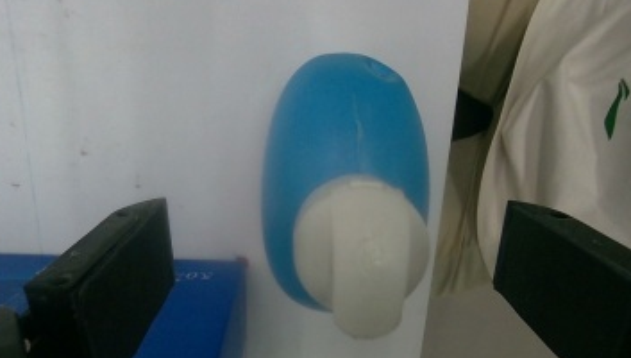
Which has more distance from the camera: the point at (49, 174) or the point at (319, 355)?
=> The point at (319, 355).
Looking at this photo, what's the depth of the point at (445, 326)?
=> 81.7 centimetres.
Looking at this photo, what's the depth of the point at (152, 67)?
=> 25.4 centimetres.
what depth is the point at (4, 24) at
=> 24.0 centimetres.
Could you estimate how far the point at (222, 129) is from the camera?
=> 26.6 centimetres.
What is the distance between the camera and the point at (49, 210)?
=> 26.9 centimetres.
